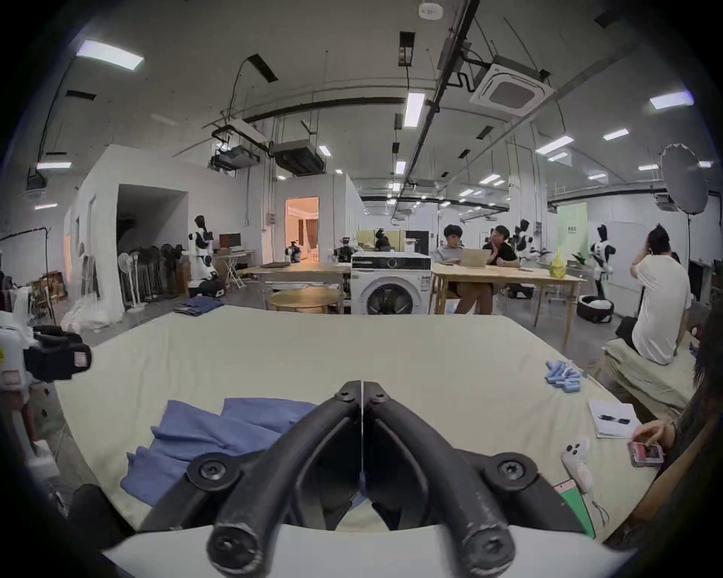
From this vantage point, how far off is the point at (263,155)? 16.9 feet
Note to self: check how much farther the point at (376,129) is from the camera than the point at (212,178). 6.4 feet
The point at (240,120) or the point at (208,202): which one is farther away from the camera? the point at (208,202)
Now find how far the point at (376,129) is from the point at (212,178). 18.1 feet
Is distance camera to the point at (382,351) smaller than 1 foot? no
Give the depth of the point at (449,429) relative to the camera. 1.2 feet
